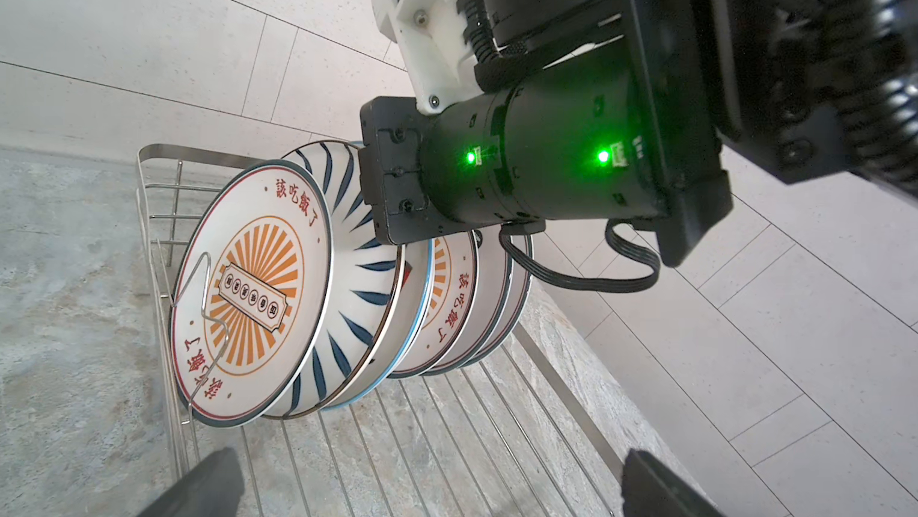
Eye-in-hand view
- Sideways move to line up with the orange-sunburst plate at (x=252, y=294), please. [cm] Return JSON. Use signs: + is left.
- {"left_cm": 12.8}
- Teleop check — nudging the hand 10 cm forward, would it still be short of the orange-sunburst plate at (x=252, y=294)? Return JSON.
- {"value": true}
